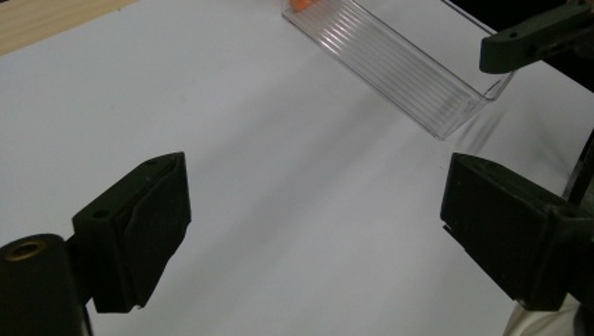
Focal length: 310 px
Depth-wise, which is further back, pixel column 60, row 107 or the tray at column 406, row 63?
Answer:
the tray at column 406, row 63
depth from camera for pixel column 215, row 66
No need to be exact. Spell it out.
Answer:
three hundred twenty-eight millimetres
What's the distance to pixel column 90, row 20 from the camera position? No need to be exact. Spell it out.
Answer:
three hundred twenty-six millimetres
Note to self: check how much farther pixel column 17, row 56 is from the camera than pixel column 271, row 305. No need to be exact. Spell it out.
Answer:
fifty-six millimetres
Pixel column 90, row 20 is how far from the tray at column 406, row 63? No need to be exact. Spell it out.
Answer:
three hundred sixty-eight millimetres
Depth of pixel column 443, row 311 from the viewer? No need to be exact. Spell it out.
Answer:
two hundred fifty-five millimetres
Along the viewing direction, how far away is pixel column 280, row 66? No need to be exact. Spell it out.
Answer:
three hundred forty-five millimetres
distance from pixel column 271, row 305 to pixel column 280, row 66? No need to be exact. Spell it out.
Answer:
two hundred forty-eight millimetres
